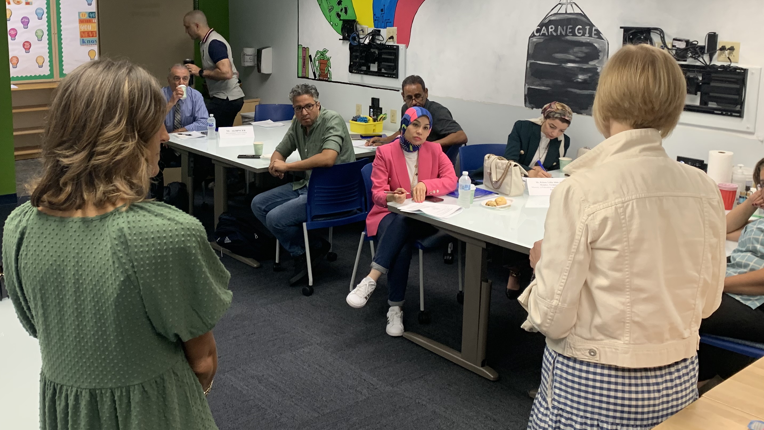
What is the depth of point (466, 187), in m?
4.133
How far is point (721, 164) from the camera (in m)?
4.223
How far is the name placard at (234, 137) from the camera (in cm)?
602.3
